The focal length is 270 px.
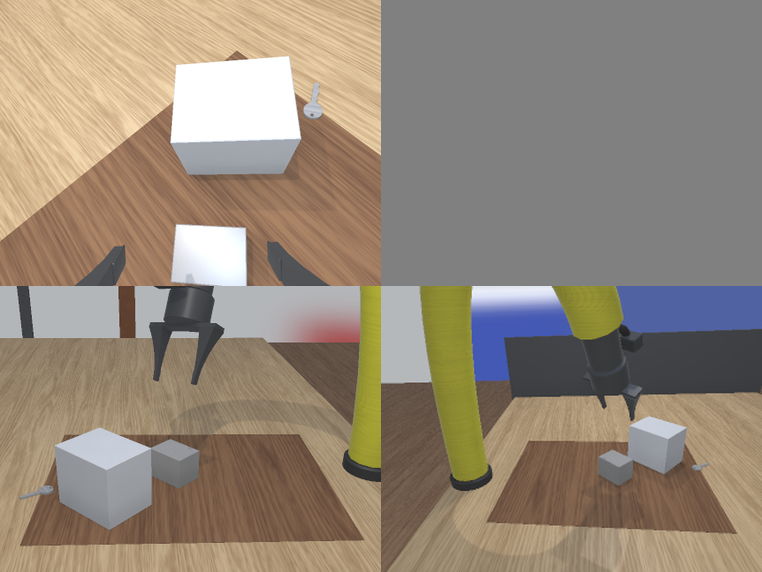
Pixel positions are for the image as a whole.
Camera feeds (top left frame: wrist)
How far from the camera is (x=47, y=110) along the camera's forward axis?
365 mm

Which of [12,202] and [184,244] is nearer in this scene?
[184,244]

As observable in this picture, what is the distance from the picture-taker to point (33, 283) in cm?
27.5

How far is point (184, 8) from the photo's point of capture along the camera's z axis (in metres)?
0.404

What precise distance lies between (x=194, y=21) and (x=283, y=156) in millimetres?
255

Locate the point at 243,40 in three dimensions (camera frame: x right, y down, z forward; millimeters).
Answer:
(72, -138, 361)

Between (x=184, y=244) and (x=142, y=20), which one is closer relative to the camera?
(x=184, y=244)

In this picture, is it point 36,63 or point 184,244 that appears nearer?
point 184,244

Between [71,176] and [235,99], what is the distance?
218 millimetres

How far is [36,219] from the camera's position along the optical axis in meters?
0.303

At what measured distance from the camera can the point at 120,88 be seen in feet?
1.183

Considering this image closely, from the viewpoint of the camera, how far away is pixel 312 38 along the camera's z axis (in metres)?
0.345

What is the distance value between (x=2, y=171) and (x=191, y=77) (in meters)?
0.275

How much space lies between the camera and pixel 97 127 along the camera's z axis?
341 millimetres

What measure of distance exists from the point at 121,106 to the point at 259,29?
0.213 meters

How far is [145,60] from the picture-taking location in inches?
14.72

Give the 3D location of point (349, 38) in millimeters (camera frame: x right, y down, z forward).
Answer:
(200, -131, 336)
